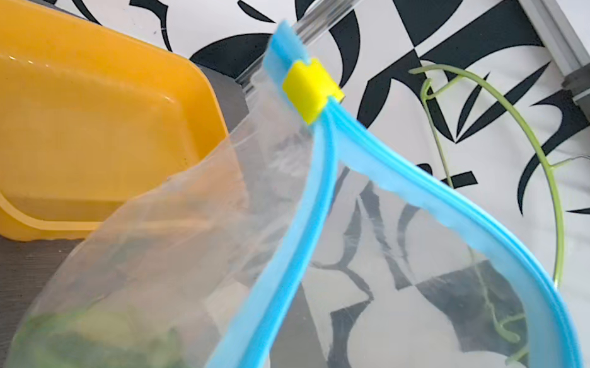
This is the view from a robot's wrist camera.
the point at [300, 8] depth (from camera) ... 811 mm.
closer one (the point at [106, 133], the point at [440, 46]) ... The point at [106, 133].
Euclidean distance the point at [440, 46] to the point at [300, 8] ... 242 mm.
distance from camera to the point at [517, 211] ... 655 mm.
